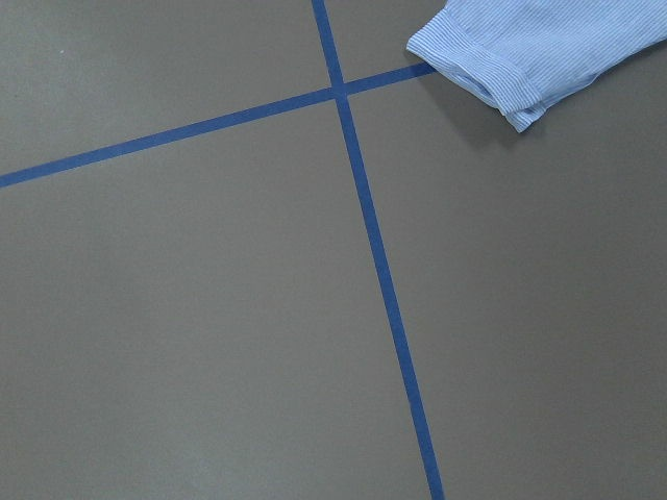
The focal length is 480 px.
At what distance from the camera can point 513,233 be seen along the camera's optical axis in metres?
0.377

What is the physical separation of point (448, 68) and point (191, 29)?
21.2 centimetres

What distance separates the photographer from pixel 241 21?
0.397 metres

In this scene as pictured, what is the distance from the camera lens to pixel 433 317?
0.381m

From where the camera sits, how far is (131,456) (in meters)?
0.399

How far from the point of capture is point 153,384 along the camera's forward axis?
398mm

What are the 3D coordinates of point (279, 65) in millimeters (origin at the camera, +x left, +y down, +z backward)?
(44, -153, -393)

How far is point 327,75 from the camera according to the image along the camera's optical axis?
1.280 ft

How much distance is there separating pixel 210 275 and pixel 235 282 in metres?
0.022

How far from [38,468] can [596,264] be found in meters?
0.484

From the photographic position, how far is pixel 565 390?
372mm

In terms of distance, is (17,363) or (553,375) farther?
(17,363)

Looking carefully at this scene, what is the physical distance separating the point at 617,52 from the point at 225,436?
0.430 metres

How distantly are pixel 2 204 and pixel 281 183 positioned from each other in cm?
24.1

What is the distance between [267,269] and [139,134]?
6.11 inches

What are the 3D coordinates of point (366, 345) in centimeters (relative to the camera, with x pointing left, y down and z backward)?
(-2.6, 7.3, -38.4)

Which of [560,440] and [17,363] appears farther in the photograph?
[17,363]

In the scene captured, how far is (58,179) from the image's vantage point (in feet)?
1.335

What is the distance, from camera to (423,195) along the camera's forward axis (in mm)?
383

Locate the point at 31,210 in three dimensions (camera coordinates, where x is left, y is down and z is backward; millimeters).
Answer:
(255, -35, -408)
